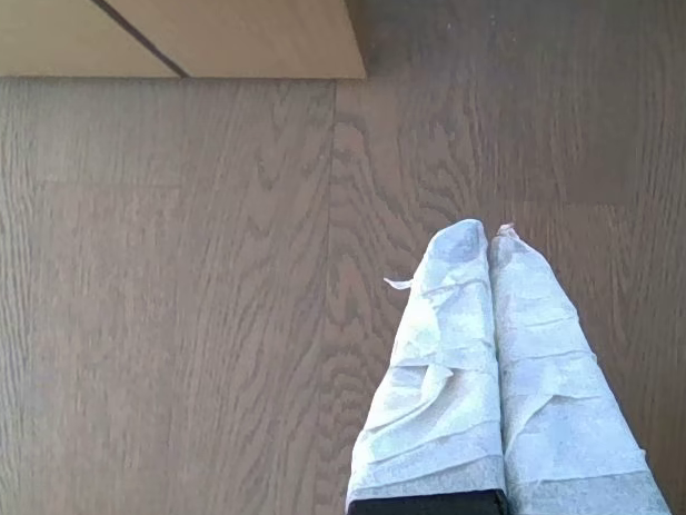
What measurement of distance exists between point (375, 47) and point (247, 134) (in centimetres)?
13.9

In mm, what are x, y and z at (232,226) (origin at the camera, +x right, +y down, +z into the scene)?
(-97, -28, 660)

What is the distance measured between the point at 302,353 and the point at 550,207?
0.26 metres

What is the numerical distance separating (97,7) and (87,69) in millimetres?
153

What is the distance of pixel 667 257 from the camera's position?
616mm

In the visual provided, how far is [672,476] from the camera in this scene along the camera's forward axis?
2.000 feet

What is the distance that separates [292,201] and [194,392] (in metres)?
0.19

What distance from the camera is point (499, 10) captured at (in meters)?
0.64

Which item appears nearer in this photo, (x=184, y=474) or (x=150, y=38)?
(x=150, y=38)

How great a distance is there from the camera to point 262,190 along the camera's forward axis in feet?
2.16

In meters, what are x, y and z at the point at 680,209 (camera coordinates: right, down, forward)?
(0.300, -0.043, 0.617)

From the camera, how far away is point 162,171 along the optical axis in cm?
66.8

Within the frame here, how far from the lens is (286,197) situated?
2.156 ft

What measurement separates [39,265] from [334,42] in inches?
13.29

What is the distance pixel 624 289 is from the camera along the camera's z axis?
0.62 meters

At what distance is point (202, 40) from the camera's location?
1.835 ft

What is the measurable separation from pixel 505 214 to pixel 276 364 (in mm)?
245

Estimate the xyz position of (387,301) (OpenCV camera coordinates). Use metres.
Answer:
(0.040, 0.040, 0.644)

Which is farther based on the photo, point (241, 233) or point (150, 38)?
point (241, 233)

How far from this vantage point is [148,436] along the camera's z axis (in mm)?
662
